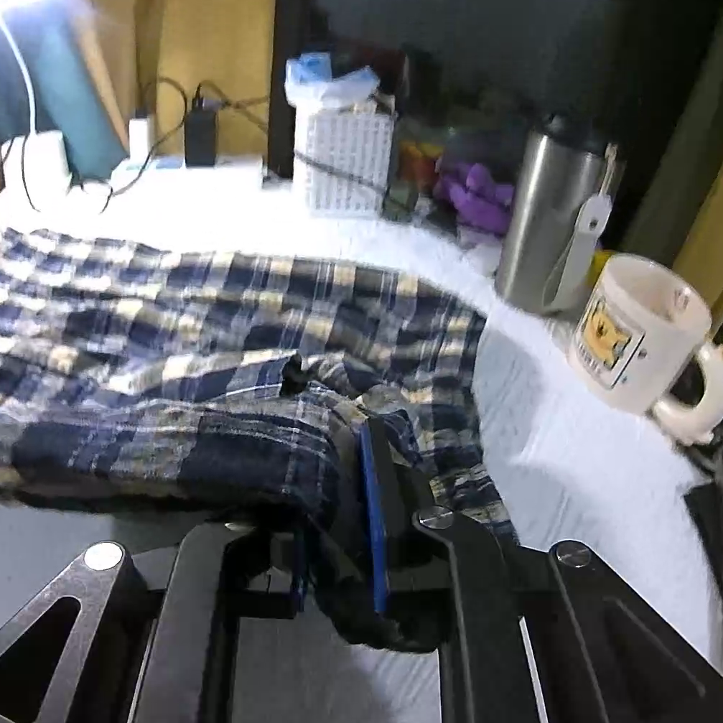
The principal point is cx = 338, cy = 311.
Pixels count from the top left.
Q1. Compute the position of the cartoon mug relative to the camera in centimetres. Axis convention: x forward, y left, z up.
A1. (23.7, -19.9, -0.2)

